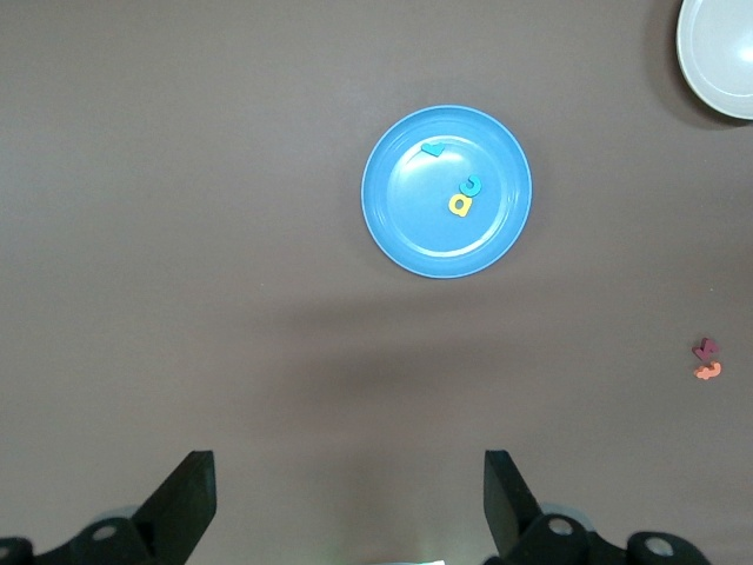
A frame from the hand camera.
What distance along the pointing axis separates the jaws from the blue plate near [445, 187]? About 393 mm.
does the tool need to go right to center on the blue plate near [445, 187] Yes.
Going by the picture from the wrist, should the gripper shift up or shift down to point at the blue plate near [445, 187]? Up.
